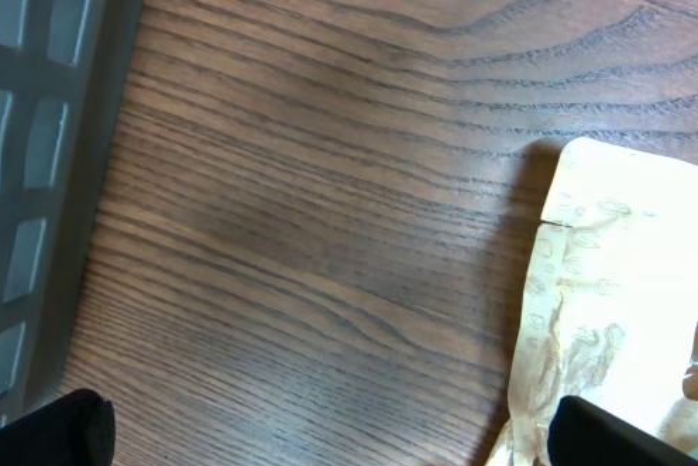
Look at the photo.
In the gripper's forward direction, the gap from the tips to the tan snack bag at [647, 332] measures 30 mm.
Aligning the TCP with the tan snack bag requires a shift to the right.
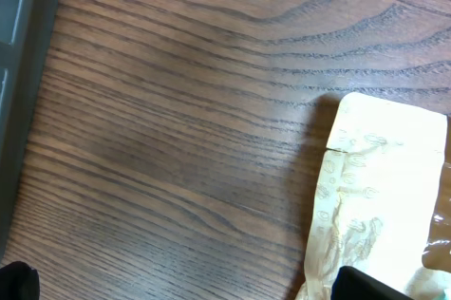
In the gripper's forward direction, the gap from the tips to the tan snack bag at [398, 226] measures 29 mm.
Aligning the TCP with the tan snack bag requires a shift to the right.
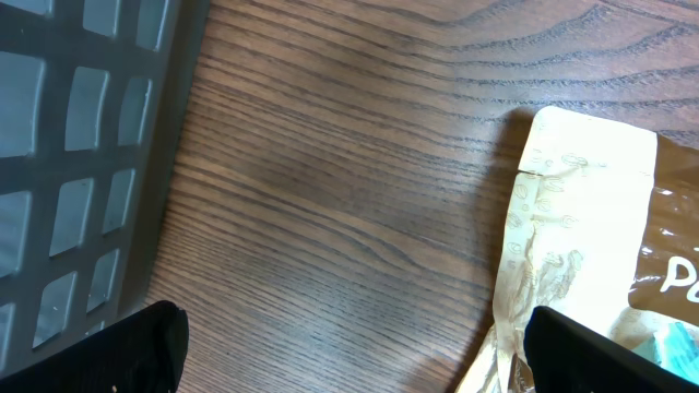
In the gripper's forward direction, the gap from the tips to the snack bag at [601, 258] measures 29 mm.
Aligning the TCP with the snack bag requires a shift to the right.
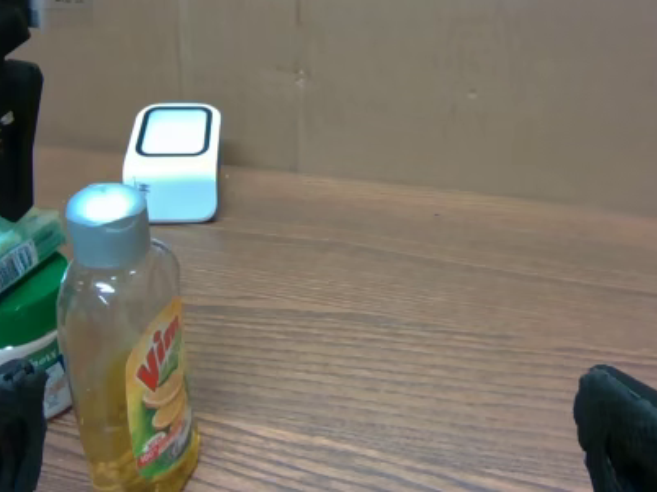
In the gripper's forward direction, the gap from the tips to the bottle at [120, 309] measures 104 mm.
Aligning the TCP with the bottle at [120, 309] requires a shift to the left.
